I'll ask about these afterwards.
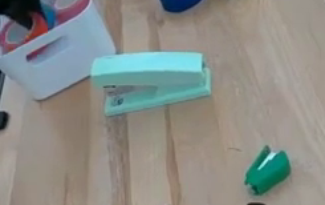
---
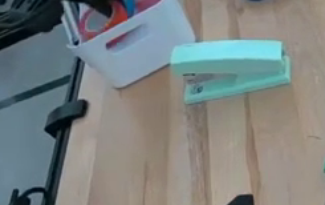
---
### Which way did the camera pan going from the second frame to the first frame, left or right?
right

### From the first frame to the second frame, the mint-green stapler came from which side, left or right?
left

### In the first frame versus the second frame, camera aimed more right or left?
right

